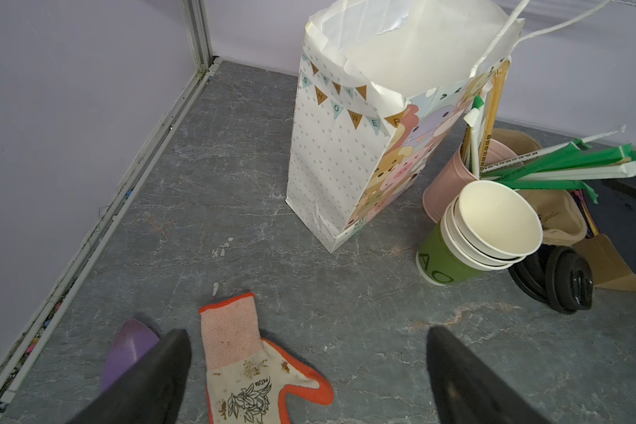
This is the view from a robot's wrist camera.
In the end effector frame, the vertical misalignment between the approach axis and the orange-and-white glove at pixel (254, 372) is 21.6cm down.
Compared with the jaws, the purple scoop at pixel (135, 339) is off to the left.
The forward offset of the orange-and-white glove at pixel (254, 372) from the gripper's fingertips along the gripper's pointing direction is 12.0cm.
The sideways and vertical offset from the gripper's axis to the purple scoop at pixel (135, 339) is 19.2cm left and 19.3cm down.
